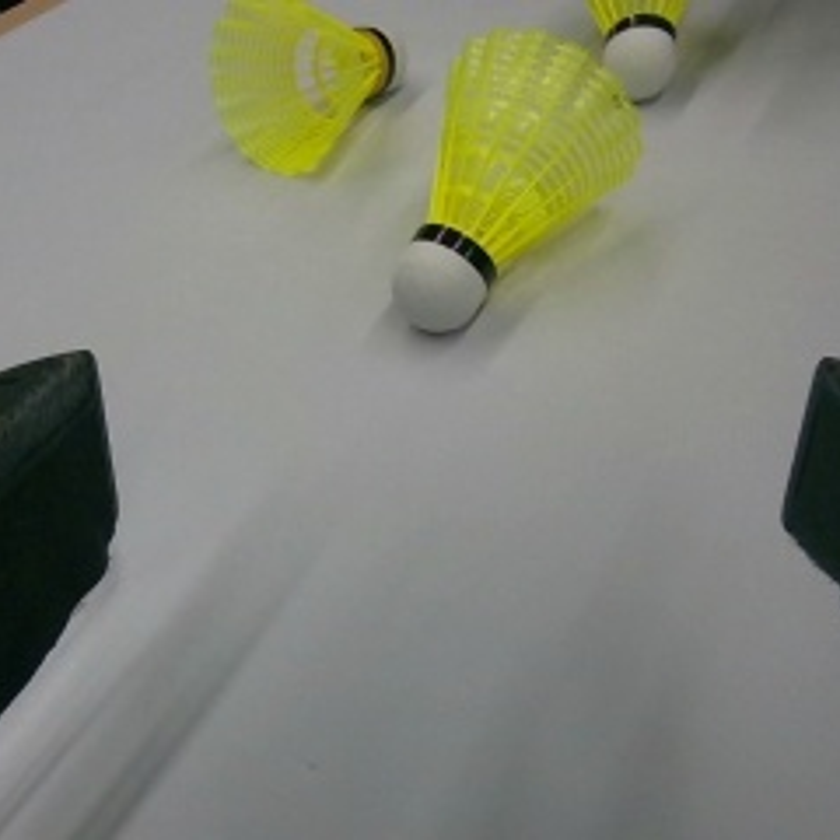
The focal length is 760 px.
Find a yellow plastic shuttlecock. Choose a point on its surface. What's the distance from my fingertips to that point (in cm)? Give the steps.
Where the fingertips would meet: pixel (463, 434), depth ≈ 11.2 cm
Yellow plastic shuttlecock: pixel (299, 68), depth ≈ 29.7 cm
Forward = object depth − fingertip depth = 29.7 − 11.2 = 18.5 cm
Right of the fingertips ≈ -4.8 cm
Down from the fingertips ≈ -14.0 cm
Straight-line distance = √(forward² + right² + down²) = √(18.5² + (-4.8)² + (-14.0)²) = 23.7 cm
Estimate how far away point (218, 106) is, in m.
0.292
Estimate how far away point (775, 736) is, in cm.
13.9
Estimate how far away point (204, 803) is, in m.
0.145
